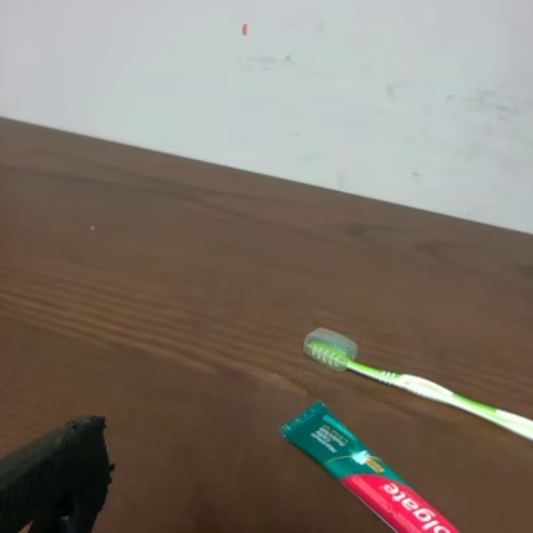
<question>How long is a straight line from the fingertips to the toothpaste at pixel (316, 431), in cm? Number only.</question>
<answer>20.6</answer>
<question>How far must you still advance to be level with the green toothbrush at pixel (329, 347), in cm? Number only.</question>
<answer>22.2</answer>
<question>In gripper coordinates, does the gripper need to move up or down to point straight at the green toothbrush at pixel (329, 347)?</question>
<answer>down</answer>
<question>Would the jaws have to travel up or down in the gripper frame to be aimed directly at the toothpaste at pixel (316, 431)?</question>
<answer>down</answer>
